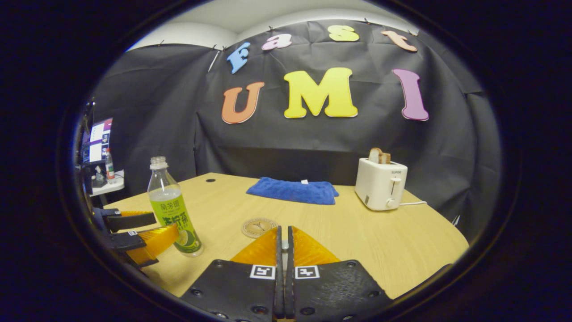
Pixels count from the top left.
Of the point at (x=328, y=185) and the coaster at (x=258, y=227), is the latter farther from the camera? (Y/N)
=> N.
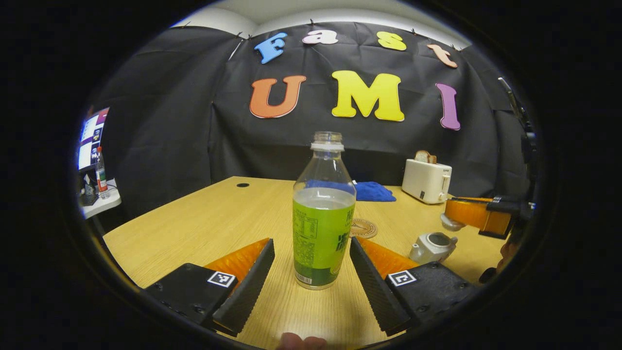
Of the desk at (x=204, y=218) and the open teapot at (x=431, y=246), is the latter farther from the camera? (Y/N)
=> N.
